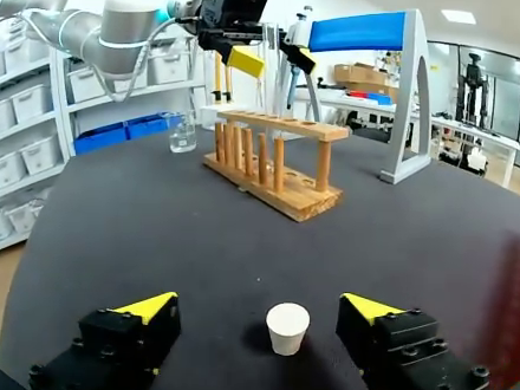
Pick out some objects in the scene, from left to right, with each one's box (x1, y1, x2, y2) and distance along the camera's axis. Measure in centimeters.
white storage bin: [67, 67, 148, 103], 125.5 cm
white storage bin: [148, 46, 189, 85], 152.2 cm
wooden test tube rack: [203, 111, 350, 221], 25.7 cm
white rubber stopper: [266, 303, 310, 356], 11.2 cm

